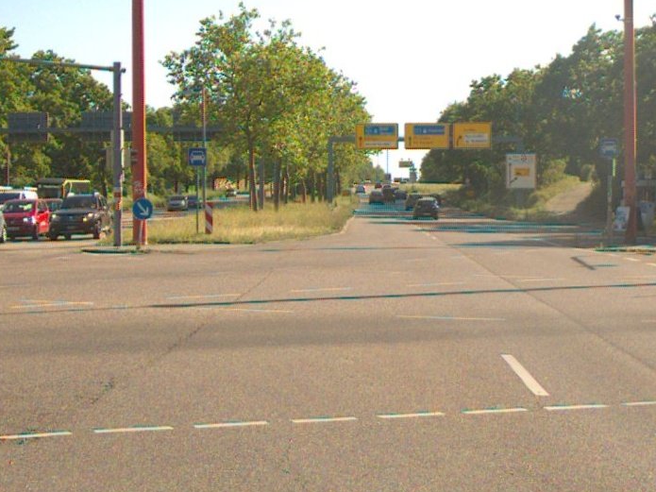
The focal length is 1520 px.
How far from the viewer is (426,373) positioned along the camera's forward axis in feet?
45.4

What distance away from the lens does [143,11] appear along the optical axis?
47.9m

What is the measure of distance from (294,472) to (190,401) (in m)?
3.08

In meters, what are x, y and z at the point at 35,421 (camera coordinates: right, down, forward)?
(-2.08, 1.18, 10.93)

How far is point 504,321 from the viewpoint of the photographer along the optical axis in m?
19.1

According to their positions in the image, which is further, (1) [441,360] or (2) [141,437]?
(1) [441,360]

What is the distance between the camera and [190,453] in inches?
378

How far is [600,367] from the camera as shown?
1425 cm

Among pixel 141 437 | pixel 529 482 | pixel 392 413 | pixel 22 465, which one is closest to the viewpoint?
pixel 529 482

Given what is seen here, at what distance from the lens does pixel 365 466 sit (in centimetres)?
911

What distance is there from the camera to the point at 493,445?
989 cm

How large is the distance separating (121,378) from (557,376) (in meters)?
3.85

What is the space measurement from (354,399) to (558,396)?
1.69m

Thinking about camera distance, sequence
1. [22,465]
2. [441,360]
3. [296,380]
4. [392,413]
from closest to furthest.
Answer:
1. [22,465]
2. [392,413]
3. [296,380]
4. [441,360]

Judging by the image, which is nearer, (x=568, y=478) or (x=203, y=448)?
(x=568, y=478)

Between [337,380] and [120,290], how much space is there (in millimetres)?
12937

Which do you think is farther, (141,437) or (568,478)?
(141,437)

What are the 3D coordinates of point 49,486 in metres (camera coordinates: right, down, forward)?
(-1.53, 1.26, 8.50)

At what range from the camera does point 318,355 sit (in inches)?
596

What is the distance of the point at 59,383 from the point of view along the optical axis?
12.9 m

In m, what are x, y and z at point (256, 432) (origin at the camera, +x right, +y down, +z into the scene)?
(-0.49, 1.21, 10.49)

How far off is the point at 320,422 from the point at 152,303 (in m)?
11.5

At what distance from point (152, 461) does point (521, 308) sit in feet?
42.0
